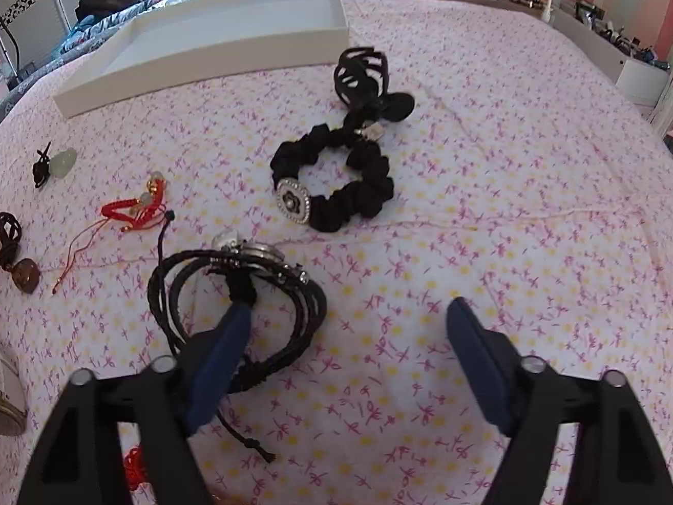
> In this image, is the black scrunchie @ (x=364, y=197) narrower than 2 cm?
no
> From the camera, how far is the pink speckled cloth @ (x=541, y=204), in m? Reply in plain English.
The distance from the camera to the pink speckled cloth @ (x=541, y=204) is 0.161 m.
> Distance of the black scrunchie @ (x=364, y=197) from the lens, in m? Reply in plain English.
In this image, the depth of the black scrunchie @ (x=364, y=197) is roughly 0.149 m.
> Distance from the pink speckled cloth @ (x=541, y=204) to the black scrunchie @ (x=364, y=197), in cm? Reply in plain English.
Going straight from the black scrunchie @ (x=364, y=197) to the pink speckled cloth @ (x=541, y=204) covers 10.7 cm.
